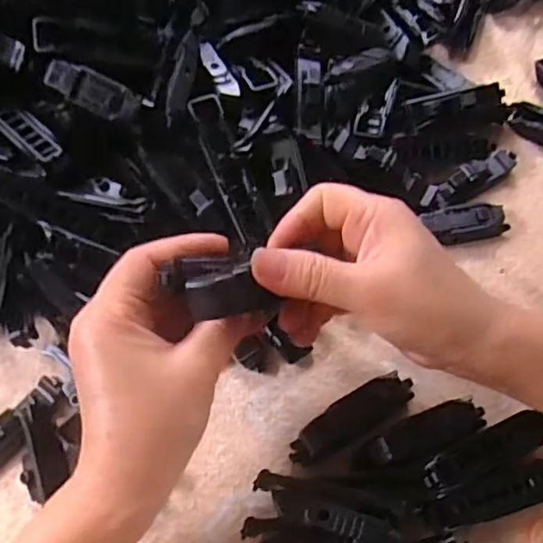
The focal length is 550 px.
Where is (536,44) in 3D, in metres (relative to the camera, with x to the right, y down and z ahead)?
(0.200, -0.166, 0.418)

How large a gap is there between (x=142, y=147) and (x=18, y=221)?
0.09m

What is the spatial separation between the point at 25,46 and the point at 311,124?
6.77 inches

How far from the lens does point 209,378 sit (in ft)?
0.81

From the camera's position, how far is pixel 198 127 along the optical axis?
361mm

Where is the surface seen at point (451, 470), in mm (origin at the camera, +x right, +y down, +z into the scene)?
(97, 107, 270)

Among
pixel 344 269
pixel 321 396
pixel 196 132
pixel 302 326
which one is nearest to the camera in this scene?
pixel 344 269

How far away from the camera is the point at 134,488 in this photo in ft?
0.74

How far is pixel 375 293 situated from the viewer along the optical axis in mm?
233

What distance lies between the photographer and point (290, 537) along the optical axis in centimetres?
26.8

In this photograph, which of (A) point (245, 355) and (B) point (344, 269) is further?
(A) point (245, 355)

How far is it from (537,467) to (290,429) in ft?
0.46

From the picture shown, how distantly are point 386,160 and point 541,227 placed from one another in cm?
11.4

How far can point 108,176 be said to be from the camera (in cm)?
36.1

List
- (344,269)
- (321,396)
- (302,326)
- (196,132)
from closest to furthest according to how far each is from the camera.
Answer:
(344,269)
(302,326)
(321,396)
(196,132)

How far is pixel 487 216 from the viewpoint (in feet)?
1.14

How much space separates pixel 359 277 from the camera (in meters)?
0.24

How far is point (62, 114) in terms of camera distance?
36.2 centimetres

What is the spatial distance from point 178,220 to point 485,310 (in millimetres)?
194

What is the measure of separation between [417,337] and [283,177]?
6.03 inches

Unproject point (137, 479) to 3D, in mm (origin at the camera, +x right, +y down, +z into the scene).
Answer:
(-54, 87, 224)

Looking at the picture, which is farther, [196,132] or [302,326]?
[196,132]

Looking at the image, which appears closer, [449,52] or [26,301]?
[26,301]
